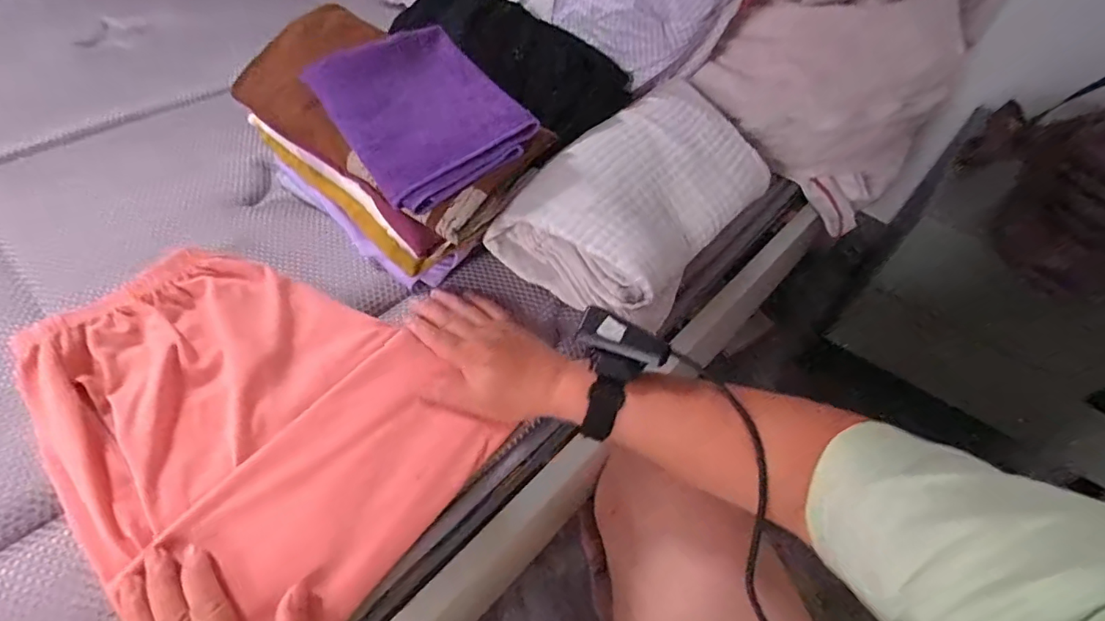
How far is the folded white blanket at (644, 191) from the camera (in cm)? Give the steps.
Edges: (714, 107), (557, 297)
True size ≈ 24.2 cm
Apparent size = √((714 - 557)² + (297 - 107)²) = 246 px
Focal length ≈ 520 px
Depth = focal length · true size / apparent size = 520 · 24.2 / 246 = 51.2 cm
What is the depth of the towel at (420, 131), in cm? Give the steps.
Edges: (353, 46), (455, 194)
True size ≈ 15.6 cm
Apparent size = √((455 - 353)² + (194 - 46)²) = 180 px
Depth = focal length · true size / apparent size = 520 · 15.6 / 180 = 45.1 cm
